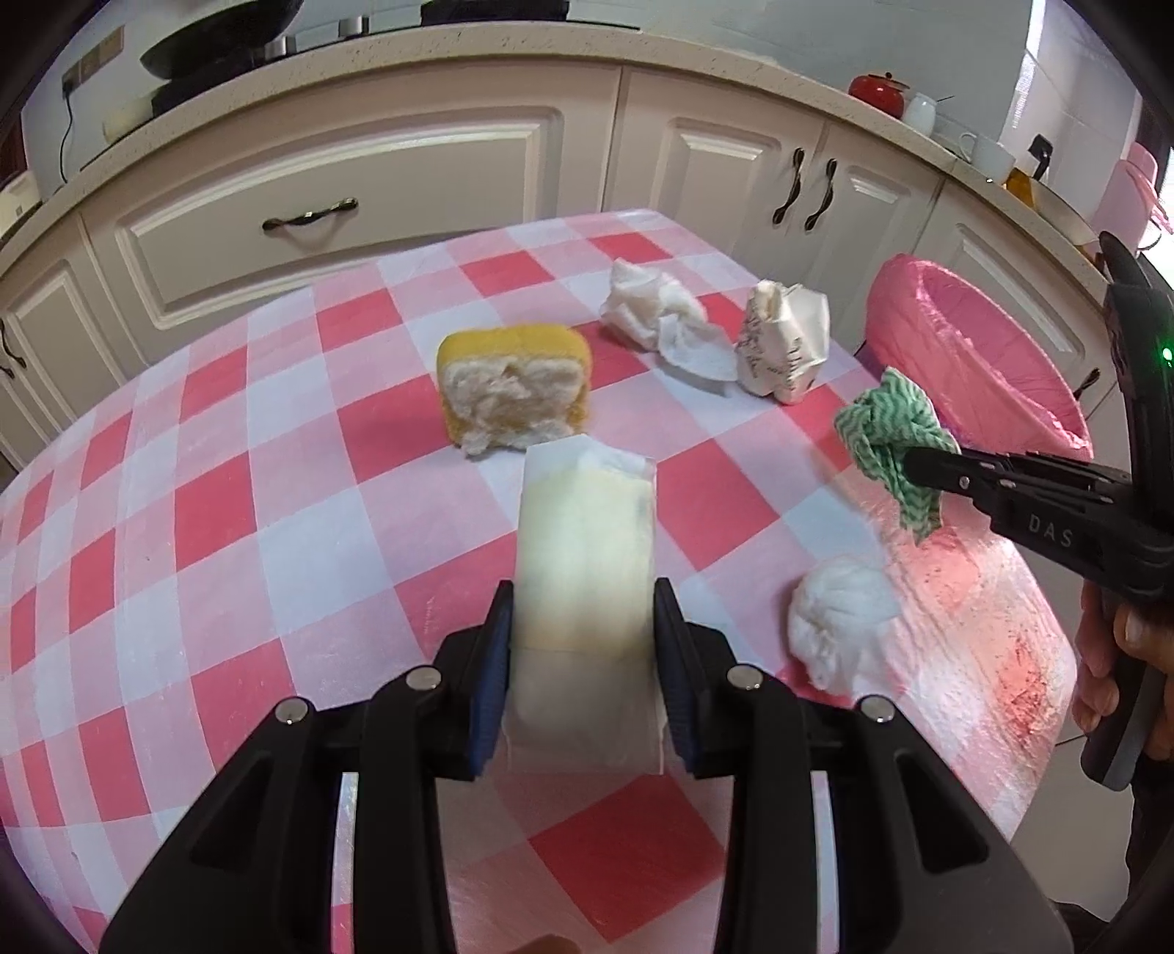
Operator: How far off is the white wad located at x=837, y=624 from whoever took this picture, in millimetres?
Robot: 140
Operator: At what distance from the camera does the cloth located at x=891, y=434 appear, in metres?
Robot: 0.174
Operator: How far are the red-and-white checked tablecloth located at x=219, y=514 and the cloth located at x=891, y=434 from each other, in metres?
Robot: 0.331
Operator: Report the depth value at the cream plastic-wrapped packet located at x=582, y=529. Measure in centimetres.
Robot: 11.7
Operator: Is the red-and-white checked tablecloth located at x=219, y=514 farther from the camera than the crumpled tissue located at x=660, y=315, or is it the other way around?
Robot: crumpled tissue
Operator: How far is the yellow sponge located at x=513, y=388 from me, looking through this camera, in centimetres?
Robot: 17.7
